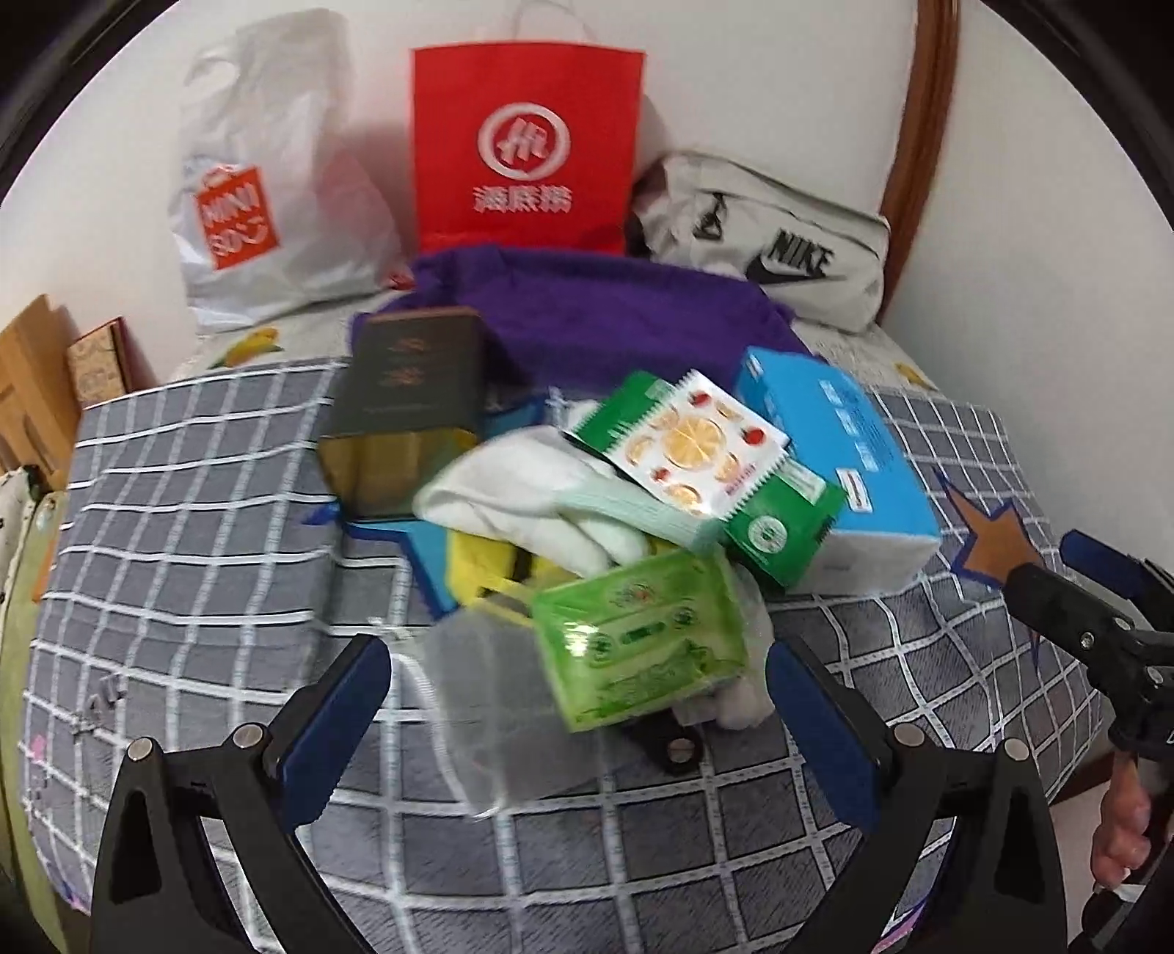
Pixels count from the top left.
1. Would the dark tin box located at (404, 412) be cut away before the middle if you cropped the photo bit by bit from its right side?
no
2. Suppose the lens faces south horizontally: is the dark tin box located at (404, 412) more to the west or east of the image centre?
east
3. Tapping the green snack packet located at (778, 514) on its right edge sends it which way, toward the centre or away from the centre of the image?
toward the centre
